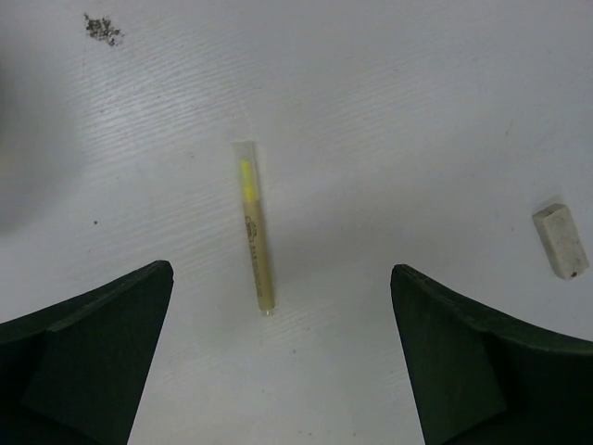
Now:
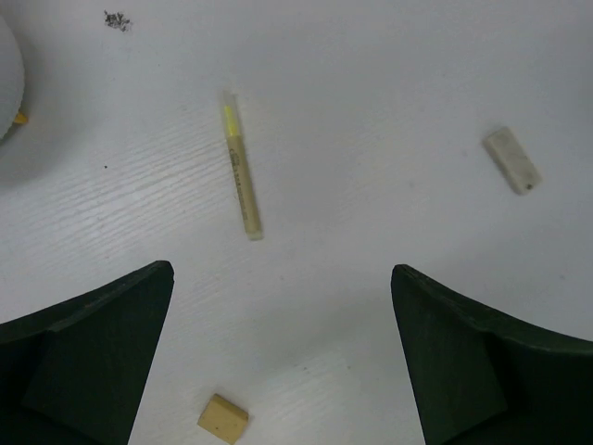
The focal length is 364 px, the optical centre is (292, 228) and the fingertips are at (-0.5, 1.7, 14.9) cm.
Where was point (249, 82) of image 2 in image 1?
[270, 132]
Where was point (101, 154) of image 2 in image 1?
[90, 206]
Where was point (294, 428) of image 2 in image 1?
out of view
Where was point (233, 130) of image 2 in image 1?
[250, 195]
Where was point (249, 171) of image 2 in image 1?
[267, 240]
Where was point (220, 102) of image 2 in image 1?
[237, 155]
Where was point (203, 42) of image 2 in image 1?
[213, 69]
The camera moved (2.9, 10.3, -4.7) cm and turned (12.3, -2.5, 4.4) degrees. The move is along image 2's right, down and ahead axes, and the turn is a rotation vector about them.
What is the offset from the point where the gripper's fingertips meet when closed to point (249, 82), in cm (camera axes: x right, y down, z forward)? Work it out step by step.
Match in image 1: (270, 132)
Lens distortion: small
Corrected for the turn = (270, 132) rotated by (-12.3, 2.5, -4.4) degrees = (282, 214)
Shift in y = 214 - 82 = 132 px
Pixels from centre = 214 - 228 = -14 px
Depth = (focal length * move down - pixels from centre * move ahead) / shift = (364 * 10.3 - (-14) * (-4.7)) / 132 = (3749.2 - 65.8) / 132 = 3683.4 / 132 = 27.9 cm
Right of the camera = (x - centre x) * depth / focal length = (249 - 292) * 27.9 / 364 = -3.3 cm
Down from the camera = (y - centre y) * depth / focal length = (82 - 228) * 27.9 / 364 = -11.2 cm
From the fingertips = (right, down, depth) - fingertips = (-3.3, -11.2, 27.9) - (-0.5, 1.7, 14.9) = (-2.8, -12.9, 13.0) cm
Between the fingers? no
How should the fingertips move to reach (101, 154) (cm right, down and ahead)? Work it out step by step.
Match in image 1: (90, 206)
Lens distortion: small
Corrected for the turn = (90, 206) rotated by (-12.3, 2.5, -4.4) degrees = (109, 299)
Shift in y = 299 - 154 = 145 px
Pixels from centre = 299 - 228 = 71 px
Depth = (focal length * move down - pixels from centre * move ahead) / shift = (364 * 10.3 - 71 * (-4.7)) / 145 = (3749.2 - (-333.7)) / 145 = 4082.9 / 145 = 28.2 cm
Right of the camera ≈ -15.0 cm
Down from the camera ≈ -5.8 cm
From the fingertips = (right, down, depth) - fingertips = (-15.0, -5.8, 28.2) - (-0.5, 1.7, 14.9) = (-14.5, -7.5, 13.3) cm
Between the fingers? no
